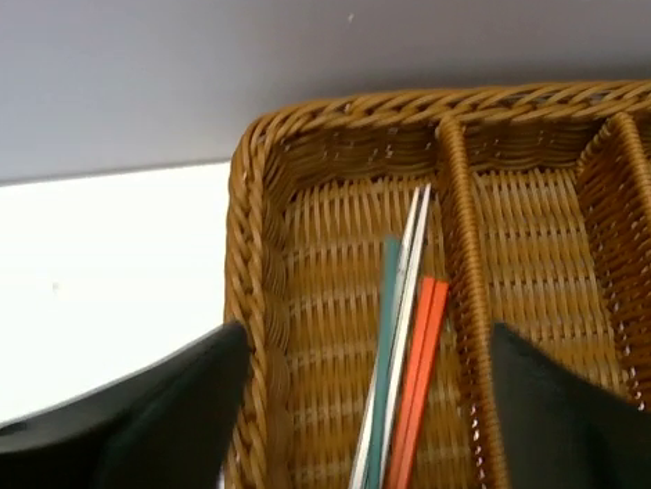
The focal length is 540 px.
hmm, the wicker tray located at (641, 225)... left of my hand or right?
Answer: Right
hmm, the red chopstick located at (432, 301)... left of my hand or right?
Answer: Right
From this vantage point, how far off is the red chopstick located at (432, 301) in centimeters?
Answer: 28.1cm
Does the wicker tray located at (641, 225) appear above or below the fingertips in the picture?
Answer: Above
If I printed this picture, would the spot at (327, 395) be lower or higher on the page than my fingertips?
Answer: Lower
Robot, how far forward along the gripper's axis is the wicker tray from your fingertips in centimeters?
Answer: 10.0cm
